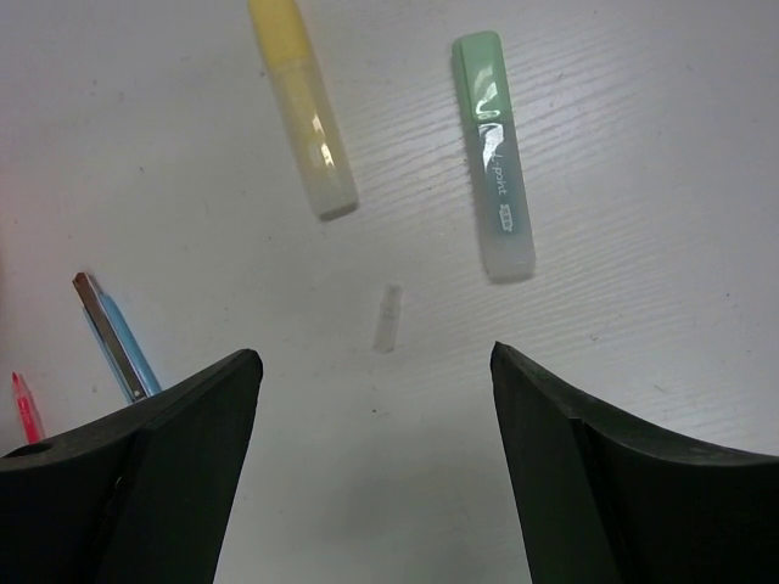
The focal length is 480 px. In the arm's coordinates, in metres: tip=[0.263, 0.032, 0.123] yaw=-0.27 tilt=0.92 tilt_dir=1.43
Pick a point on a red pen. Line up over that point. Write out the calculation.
Red pen: pixel (28, 413)
Going straight down, the gripper lands at: (416, 340)
Gap right in the image ~ -0.233 m
Gap up in the image ~ -0.043 m
Image right, in the arm's axes = (cos(yaw), sin(yaw)) = (cos(-0.27), sin(-0.27)) = (0.964, -0.267)
Image up, in the arm's axes = (-sin(yaw), cos(yaw)) = (0.267, 0.964)
Move = gap right * image right + gap up * image up = -0.233 * (0.964, -0.267) + (-0.043) * (0.267, 0.964) = (-0.236, 0.021) m
Target = tip + move = (0.263, 0.032) + (-0.236, 0.021) = (0.027, 0.053) m
Distance to move = sqrt((-0.236)**2 + 0.021**2) = 0.237 m
Lined up to begin with (within 0.02 m)? 0.237 >= 0.02, so no
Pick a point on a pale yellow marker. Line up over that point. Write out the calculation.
Pale yellow marker: pixel (285, 45)
Going straight down, the gripper lands at: (416, 340)
Gap right in the image ~ -0.062 m
Gap up in the image ~ 0.150 m
Image right, in the arm's axes = (cos(yaw), sin(yaw)) = (cos(-0.27), sin(-0.27)) = (0.964, -0.267)
Image up, in the arm's axes = (-sin(yaw), cos(yaw)) = (0.267, 0.964)
Move = gap right * image right + gap up * image up = -0.062 * (0.964, -0.267) + 0.150 * (0.267, 0.964) = (-0.020, 0.161) m
Target = tip + move = (0.263, 0.032) + (-0.020, 0.161) = (0.243, 0.193) m
Distance to move = sqrt((-0.020)**2 + 0.161**2) = 0.162 m
Lined up to begin with (within 0.02 m)? 0.162 >= 0.02, so no
